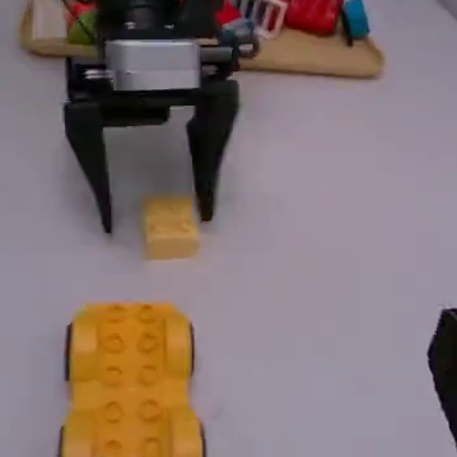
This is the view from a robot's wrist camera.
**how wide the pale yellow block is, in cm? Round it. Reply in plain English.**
A grasp on the pale yellow block requires a jaw opening of about 3cm.

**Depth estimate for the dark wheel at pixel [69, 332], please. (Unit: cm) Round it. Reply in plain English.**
The dark wheel at pixel [69, 332] lies at roughly 24cm from the camera.

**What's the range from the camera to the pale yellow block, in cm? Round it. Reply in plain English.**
The distance from the camera to the pale yellow block is 31cm.

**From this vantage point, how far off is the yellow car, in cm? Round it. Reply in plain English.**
In camera coordinates, the yellow car has a depth of 24cm.

